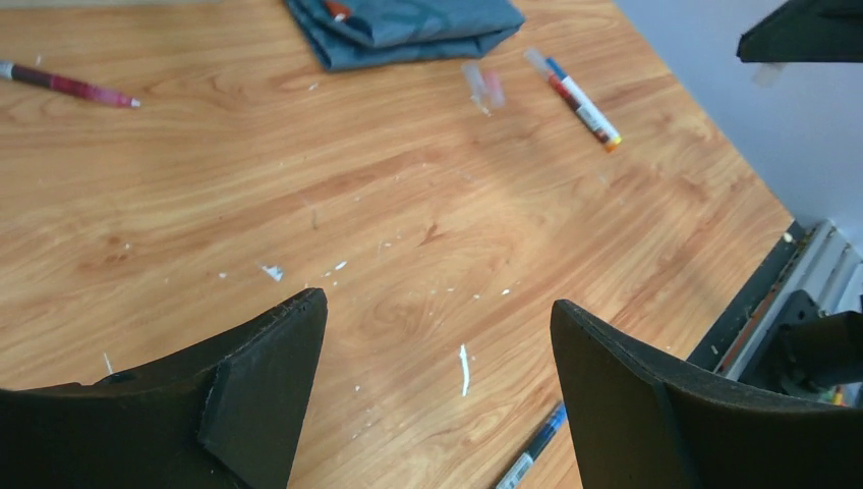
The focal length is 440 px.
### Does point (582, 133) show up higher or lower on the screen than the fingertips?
Higher

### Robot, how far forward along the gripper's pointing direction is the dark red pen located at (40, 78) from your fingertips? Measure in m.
Around 0.151m

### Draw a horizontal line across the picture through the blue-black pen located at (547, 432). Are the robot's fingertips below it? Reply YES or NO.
NO

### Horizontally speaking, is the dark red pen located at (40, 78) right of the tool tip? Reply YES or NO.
NO

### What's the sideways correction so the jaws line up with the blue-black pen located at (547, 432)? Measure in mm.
Right 73mm

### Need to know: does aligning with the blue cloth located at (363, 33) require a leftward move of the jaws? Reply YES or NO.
YES

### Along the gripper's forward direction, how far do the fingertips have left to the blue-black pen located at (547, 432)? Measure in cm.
Around 1.4cm

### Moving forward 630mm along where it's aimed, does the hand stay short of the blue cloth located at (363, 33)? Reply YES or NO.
NO

